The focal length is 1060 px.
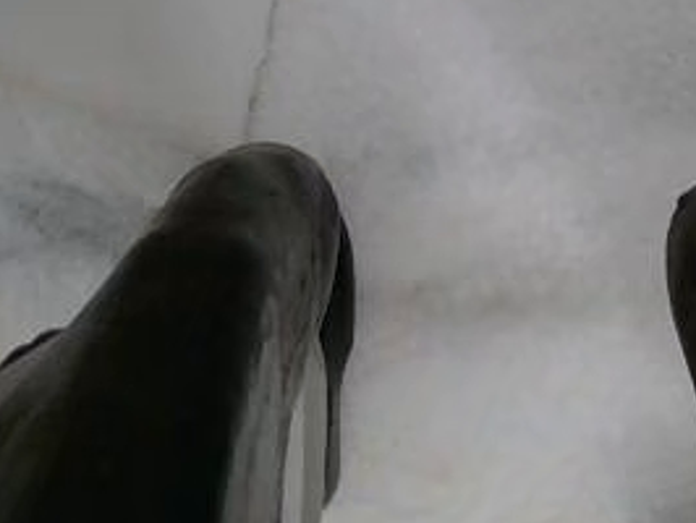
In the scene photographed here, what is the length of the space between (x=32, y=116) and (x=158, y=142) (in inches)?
3.04

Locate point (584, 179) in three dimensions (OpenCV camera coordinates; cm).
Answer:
(14.5, -5.1, 62.7)

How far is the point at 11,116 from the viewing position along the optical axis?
634 millimetres

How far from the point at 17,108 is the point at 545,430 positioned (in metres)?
0.378

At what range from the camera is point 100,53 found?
0.626 m

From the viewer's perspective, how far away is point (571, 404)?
2.131 ft

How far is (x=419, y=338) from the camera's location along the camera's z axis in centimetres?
64.7

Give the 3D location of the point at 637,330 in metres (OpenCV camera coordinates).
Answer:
(0.178, 0.042, 0.640)

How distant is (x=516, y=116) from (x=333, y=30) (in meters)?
0.123

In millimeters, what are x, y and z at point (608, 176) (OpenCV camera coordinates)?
(159, -52, 626)

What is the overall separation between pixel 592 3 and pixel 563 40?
0.028 meters

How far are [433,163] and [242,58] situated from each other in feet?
0.431

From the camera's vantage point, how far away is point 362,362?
2.136 ft

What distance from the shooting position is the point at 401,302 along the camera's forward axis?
0.644 metres

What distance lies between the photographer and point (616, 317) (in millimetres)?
640

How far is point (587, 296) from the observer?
638 millimetres

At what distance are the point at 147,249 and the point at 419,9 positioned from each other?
0.531m

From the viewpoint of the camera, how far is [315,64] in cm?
62.2
